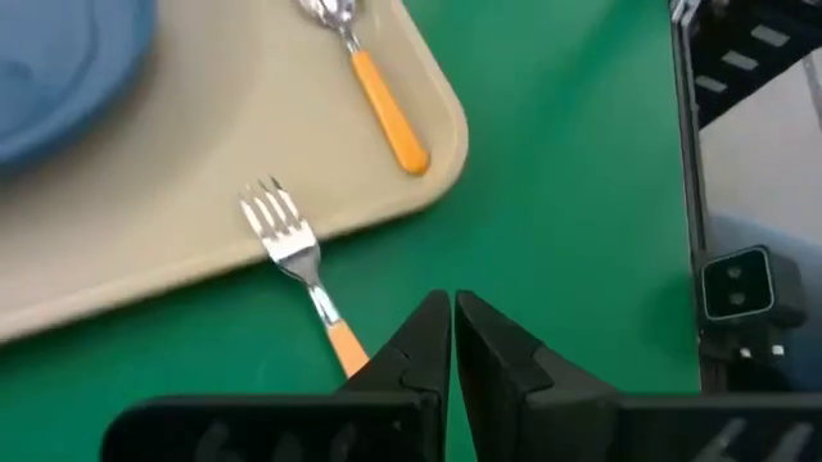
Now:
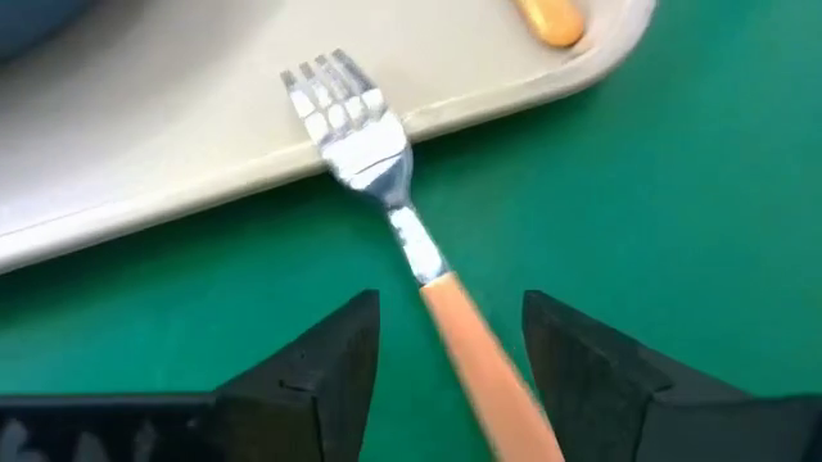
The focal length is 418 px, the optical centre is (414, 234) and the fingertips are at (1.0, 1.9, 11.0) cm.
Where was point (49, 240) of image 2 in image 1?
[58, 313]
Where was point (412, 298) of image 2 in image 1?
[325, 344]
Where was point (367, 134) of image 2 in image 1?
[295, 235]
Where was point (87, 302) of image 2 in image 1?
[74, 357]
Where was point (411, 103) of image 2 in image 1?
[319, 214]
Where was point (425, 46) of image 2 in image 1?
[333, 172]
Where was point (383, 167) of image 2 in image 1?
[302, 258]
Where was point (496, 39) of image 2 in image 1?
[379, 168]
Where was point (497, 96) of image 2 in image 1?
[377, 209]
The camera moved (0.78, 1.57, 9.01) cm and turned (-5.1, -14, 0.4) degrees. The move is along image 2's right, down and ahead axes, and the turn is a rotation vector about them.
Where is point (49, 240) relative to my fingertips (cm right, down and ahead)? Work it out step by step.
In image 1: (58, 313)
Lens distortion: small
With the camera's turn undone = (58, 313) rotated by (5.1, 14, -0.4) degrees = (209, 268)
Shift in x = 209 - 49 = 160 px
Pixels from centre = 209 - 414 = -205 px
Depth = (focal length × move right - pixels from centre × move ahead) / shift = (418 × 0.78 - (-205) × 9.01) / 160 = (326.04 - (-1847.05)) / 160 = 2173.09 / 160 = 13.6 cm
Right of the camera ≈ -12.1 cm
Down from the camera ≈ 0.2 cm
Offset = (right, down, depth) - fingertips = (-12.1, 0.2, 13.6) - (1.0, 1.9, 11.0) = (-13.1, -1.7, 2.6) cm
Is that point where the fingertips would close? no
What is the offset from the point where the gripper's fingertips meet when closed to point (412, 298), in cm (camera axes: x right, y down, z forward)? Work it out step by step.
In image 1: (325, 344)
Lens distortion: small, but the parallax is too slight for a reliable depth
Depth by eye ≈ 16.5 cm
Right of the camera = (x - centre x) × depth / focal length = (412 - 414) × 16.5 / 418 = -0.1 cm
Down from the camera = (y - centre y) × depth / focal length = (298 - 234) × 16.5 / 418 = 2.5 cm
Offset = (right, down, depth) - fingertips = (-0.1, 2.5, 16.5) - (1.0, 1.9, 11.0) = (-1.1, 0.6, 5.5) cm
Is that point where the fingertips would close? no
